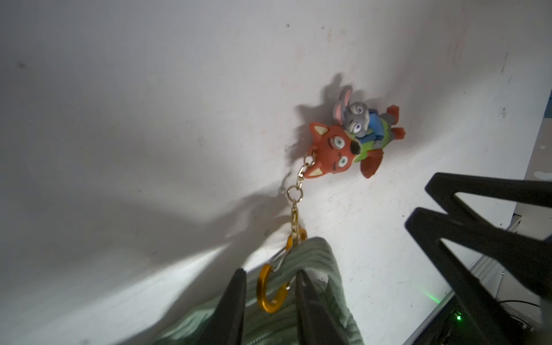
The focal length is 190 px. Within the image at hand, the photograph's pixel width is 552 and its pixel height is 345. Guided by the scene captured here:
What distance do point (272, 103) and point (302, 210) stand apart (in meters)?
0.067

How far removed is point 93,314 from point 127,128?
0.263 ft

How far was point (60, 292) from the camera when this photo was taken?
0.078 m

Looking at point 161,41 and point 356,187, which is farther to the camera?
point 356,187

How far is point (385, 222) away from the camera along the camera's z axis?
174 millimetres

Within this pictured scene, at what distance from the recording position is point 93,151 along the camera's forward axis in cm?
7.1

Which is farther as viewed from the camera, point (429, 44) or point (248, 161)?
point (429, 44)

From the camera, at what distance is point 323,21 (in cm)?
9.8

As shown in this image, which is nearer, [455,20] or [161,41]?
[161,41]

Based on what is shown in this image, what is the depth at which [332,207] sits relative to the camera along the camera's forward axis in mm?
138

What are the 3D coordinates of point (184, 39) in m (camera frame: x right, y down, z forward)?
(-0.034, -0.046, 0.074)

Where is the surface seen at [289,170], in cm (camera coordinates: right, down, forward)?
(1.0, 0.1, 11.4)

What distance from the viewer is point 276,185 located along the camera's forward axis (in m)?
0.112

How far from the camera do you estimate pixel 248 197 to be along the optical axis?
10.6cm

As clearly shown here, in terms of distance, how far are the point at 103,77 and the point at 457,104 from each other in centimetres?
26.2

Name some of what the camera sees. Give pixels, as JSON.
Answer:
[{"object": "orange ring", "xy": [268, 307]}]

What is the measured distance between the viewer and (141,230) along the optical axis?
0.086 meters

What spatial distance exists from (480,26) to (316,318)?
255 millimetres
